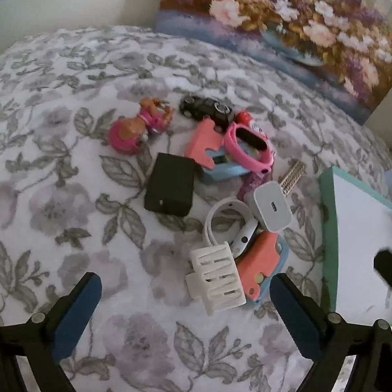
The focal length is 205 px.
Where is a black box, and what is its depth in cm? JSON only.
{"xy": [171, 185], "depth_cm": 17.7}
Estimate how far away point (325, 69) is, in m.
0.293
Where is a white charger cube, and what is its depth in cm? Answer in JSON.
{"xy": [272, 206], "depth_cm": 16.2}
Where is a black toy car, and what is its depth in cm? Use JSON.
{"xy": [206, 108], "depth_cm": 22.2}
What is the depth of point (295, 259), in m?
0.204
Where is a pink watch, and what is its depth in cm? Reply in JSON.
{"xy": [247, 146], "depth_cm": 22.3}
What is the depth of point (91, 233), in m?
0.177
